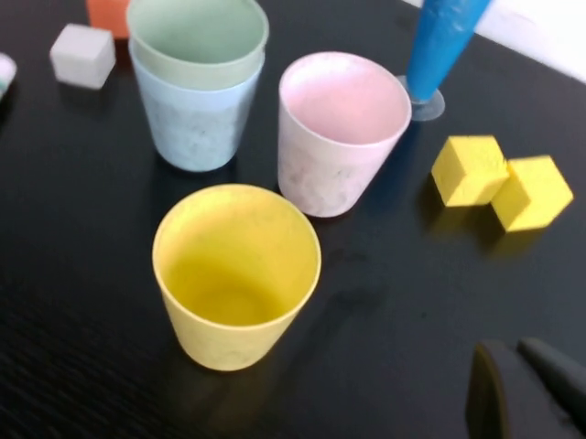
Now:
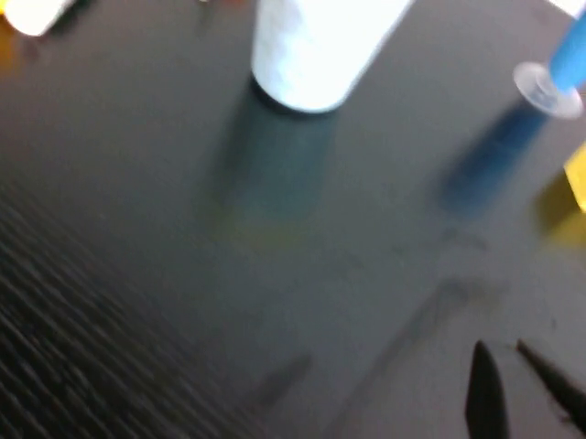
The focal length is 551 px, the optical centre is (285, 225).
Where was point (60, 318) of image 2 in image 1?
[32, 391]
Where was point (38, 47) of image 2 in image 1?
out of view
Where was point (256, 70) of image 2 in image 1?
[162, 144]
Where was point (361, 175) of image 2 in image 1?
hidden
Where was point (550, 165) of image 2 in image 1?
[420, 172]
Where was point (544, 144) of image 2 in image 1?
[417, 154]
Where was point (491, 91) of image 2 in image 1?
hidden
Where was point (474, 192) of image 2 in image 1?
[357, 212]
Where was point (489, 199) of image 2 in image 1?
[370, 216]
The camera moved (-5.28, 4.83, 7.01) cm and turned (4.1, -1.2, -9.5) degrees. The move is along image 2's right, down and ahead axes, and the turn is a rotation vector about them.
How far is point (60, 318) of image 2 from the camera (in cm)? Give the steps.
In image 1: (32, 391)
Lens distortion: small
Corrected for the turn = (32, 391) rotated by (-4.1, 1.2, 9.5) degrees = (13, 389)
Parallax in y = 389 − 318 = 71 px
Pixels from centre = 389 − 225 = 164 px
Depth = (focal length × move down − pixels from centre × move ahead) / parallax = (551 × 4.83 − 164 × 7.01) / 71 = (2661.33 − 1149.64) / 71 = 1511.69 / 71 = 21.3 cm
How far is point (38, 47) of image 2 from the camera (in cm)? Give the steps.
In image 1: out of view, so can't triangulate
Depth by eye ≈ 29.6 cm
